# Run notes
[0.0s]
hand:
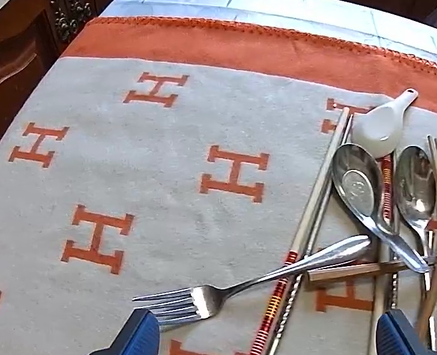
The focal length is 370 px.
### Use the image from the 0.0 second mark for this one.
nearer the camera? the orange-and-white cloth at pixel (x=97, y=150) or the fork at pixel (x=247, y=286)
Of the orange-and-white cloth at pixel (x=97, y=150) and the fork at pixel (x=247, y=286), the camera is closer to the fork.

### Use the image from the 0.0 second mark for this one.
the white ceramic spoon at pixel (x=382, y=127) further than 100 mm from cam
yes

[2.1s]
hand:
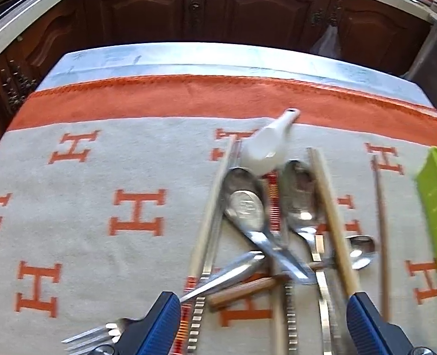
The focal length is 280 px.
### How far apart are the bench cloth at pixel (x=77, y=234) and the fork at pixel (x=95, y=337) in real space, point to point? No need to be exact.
Straight-line distance, the bench cloth at pixel (x=77, y=234) to the fork at pixel (x=95, y=337): 87 mm.

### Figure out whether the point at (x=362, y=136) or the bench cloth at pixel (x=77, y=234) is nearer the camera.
Of the point at (x=362, y=136) and the bench cloth at pixel (x=77, y=234), the one nearer the lens is the bench cloth at pixel (x=77, y=234).

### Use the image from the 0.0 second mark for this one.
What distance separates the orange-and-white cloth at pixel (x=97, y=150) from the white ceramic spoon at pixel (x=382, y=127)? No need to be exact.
The orange-and-white cloth at pixel (x=97, y=150) and the white ceramic spoon at pixel (x=382, y=127) are 233 mm apart.

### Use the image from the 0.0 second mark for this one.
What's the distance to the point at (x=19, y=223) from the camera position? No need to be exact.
From the look of it, the point at (x=19, y=223) is 253 mm from the camera.

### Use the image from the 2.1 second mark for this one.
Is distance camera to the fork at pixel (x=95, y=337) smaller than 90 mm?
no

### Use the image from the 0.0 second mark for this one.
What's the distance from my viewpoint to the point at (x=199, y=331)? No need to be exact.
Along the camera's viewing axis, the point at (x=199, y=331) is 208 mm out.

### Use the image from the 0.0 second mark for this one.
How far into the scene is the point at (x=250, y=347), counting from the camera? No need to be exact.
From the look of it, the point at (x=250, y=347) is 202 mm from the camera.

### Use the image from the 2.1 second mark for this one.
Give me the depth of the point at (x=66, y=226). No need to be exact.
From where the picture was taken, the point at (x=66, y=226) is about 220 mm away.

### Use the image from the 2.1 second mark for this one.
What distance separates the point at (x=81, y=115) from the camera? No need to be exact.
The photo places the point at (x=81, y=115) at a depth of 308 mm.

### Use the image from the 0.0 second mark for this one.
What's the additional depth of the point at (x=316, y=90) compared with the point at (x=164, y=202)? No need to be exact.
The depth gap between the point at (x=164, y=202) and the farther point at (x=316, y=90) is 68 mm.

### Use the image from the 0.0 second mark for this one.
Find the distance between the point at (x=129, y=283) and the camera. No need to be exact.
Along the camera's viewing axis, the point at (x=129, y=283) is 226 mm out.

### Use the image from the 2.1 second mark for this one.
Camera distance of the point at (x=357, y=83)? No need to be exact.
Along the camera's viewing axis, the point at (x=357, y=83) is 399 mm out.

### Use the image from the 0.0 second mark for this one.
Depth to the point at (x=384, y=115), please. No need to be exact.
The point at (x=384, y=115) has a depth from the camera of 288 mm.

